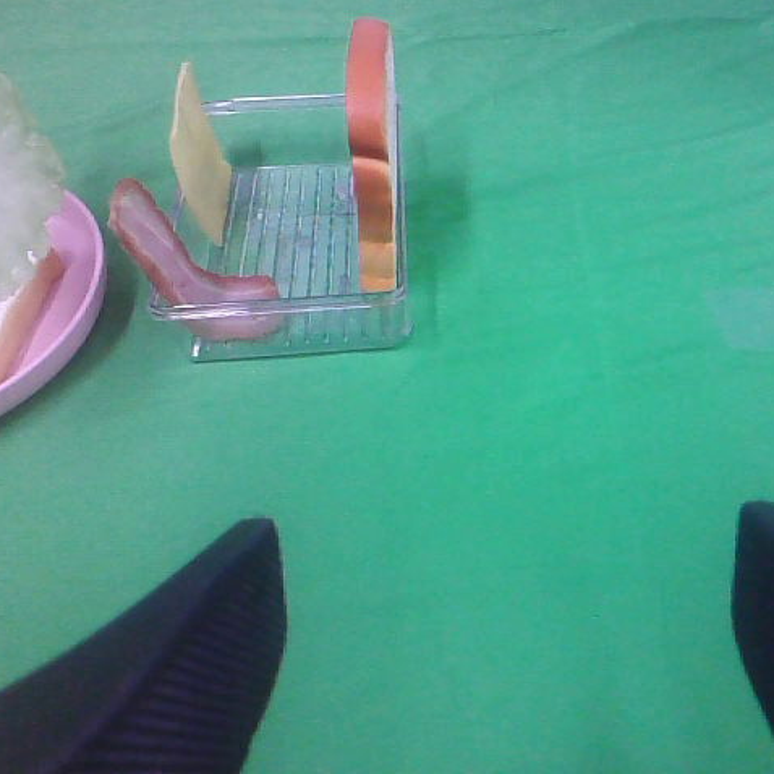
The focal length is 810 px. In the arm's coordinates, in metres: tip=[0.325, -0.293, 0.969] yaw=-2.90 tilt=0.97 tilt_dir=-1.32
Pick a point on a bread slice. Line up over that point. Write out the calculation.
Bread slice: pixel (15, 316)
Going straight down, the gripper lands: below the picture
Offset right in the picture ~ -0.261 m
Offset up in the picture ~ 0.234 m
Picture right, in the arm's axes = (cos(yaw), sin(yaw)) = (cos(-2.90), sin(-2.90)) = (-0.971, -0.239)
Picture up, in the arm's axes = (-sin(yaw), cos(yaw)) = (0.239, -0.971)
Move = offset right * picture right + offset up * picture up = -0.261 * (-0.971, -0.239) + 0.234 * (0.239, -0.971) = (0.309, -0.165) m
Target = tip + move = (0.325, -0.293) + (0.309, -0.165) = (0.634, -0.458) m
Distance to move = sqrt(0.309**2 + (-0.165)**2) = 0.350 m
Already lined up (within 0.02 m)? 0.350 >= 0.02, so no
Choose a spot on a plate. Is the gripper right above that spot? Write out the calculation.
Plate: pixel (72, 305)
Going straight down, the gripper lands: below the picture
Offset right in the picture ~ -0.240 m
Offset up in the picture ~ 0.253 m
Picture right, in the arm's axes = (cos(yaw), sin(yaw)) = (cos(-2.90), sin(-2.90)) = (-0.971, -0.239)
Picture up, in the arm's axes = (-sin(yaw), cos(yaw)) = (0.239, -0.971)
Move = offset right * picture right + offset up * picture up = -0.240 * (-0.971, -0.239) + 0.253 * (0.239, -0.971) = (0.294, -0.188) m
Target = tip + move = (0.325, -0.293) + (0.294, -0.188) = (0.619, -0.481) m
Distance to move = sqrt(0.294**2 + (-0.188)**2) = 0.349 m
Lined up (within 0.02 m)? 0.349 >= 0.02, so no
